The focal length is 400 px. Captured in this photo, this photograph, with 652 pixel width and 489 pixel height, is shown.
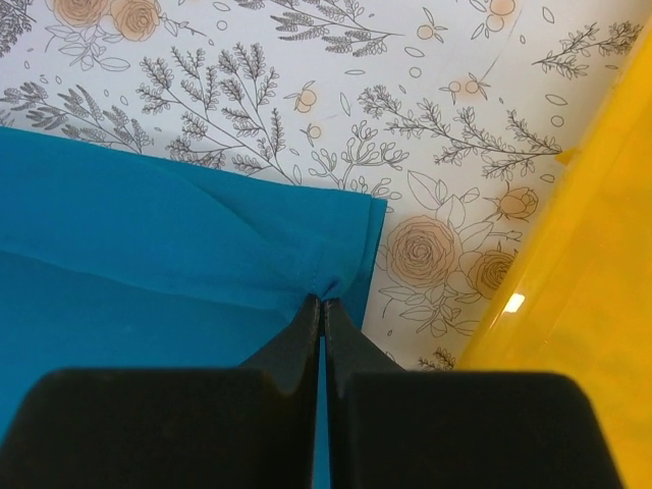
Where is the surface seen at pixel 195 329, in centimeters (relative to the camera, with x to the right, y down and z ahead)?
(-7.6, 4.6, 23.0)

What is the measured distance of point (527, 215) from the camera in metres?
0.210

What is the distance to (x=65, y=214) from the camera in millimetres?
232

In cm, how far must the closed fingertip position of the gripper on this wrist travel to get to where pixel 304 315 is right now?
3.2

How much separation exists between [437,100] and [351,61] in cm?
5.3

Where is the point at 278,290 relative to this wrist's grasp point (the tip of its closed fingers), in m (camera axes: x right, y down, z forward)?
(-0.025, 0.004, 0.070)

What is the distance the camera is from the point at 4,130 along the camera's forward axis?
23.3 centimetres

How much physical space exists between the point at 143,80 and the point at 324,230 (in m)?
0.146

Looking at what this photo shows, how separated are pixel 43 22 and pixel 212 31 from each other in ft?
0.372

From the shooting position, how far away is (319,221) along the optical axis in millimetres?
218

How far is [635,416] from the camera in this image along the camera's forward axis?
20.0 centimetres

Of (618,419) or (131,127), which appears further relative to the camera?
(131,127)

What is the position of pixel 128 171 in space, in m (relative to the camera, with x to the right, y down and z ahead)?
(-0.110, -0.043, 0.222)

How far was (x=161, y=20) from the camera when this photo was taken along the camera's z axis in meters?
0.240

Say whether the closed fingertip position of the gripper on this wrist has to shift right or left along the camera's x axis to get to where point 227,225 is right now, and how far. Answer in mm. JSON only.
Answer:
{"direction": "left", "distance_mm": 52}

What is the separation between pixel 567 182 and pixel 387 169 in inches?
3.60

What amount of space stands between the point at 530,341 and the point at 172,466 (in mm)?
216

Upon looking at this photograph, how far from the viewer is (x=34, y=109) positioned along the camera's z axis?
0.251 meters

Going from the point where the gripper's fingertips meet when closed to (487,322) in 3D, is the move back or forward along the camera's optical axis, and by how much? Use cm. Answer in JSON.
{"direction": "forward", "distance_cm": 2.4}

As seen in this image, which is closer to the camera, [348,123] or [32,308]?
[348,123]

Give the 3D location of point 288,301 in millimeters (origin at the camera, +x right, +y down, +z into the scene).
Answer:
(-20, 28, 219)

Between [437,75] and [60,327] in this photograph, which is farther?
[60,327]

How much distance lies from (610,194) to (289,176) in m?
0.168

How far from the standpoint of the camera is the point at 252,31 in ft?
0.761

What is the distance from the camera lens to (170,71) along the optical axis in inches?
9.40
